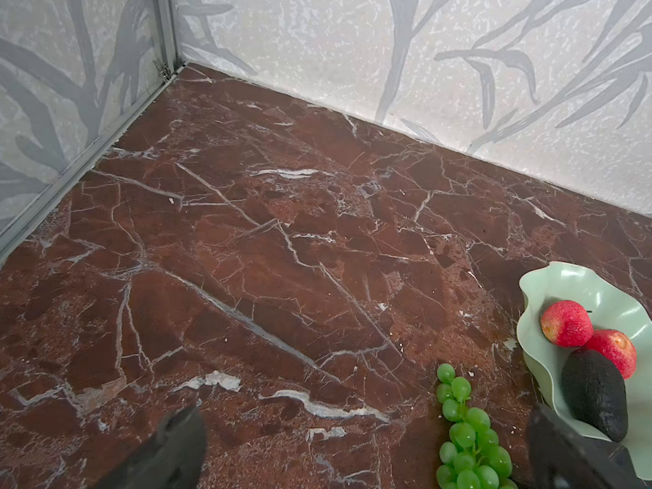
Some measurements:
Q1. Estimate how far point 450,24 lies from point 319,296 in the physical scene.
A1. ~46.1 cm

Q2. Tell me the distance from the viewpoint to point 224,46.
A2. ~59.6 cm

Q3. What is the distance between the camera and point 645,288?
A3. ~50.3 cm

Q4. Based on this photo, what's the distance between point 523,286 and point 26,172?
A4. ~59.8 cm

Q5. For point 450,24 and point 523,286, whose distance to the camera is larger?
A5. Point 450,24

